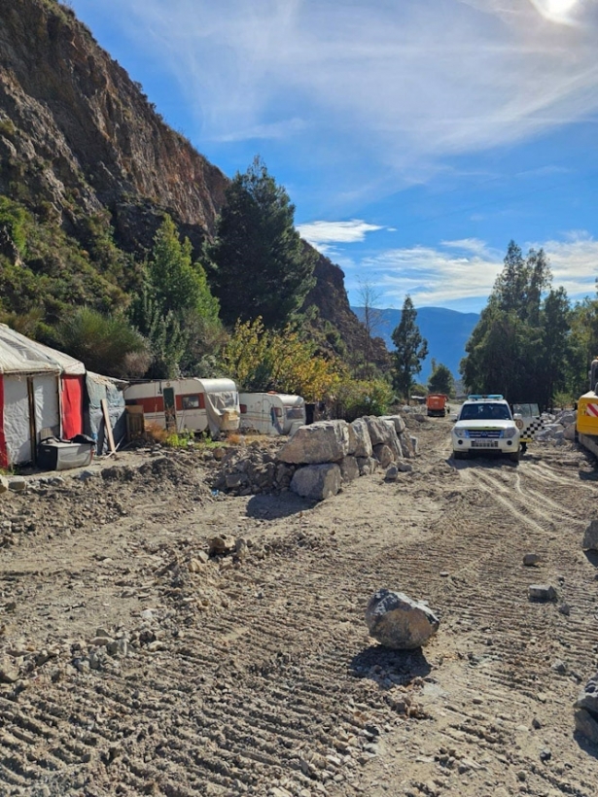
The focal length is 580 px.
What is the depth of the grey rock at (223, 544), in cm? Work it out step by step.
Endpoints: (207, 545), (235, 545)
Actual span ≈ 36.6 cm
Span in the image = 235 - 207 = 28 px
Distance = focal length * actual span / span in the image = 580 * 36.6 / 28 = 758.1 cm
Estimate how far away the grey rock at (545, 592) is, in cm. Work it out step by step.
Endpoints: (527, 593), (557, 593)
Actual span ≈ 29.5 cm
Span in the image = 557 - 527 = 30 px
Distance = focal length * actual span / span in the image = 580 * 29.5 / 30 = 570.3 cm
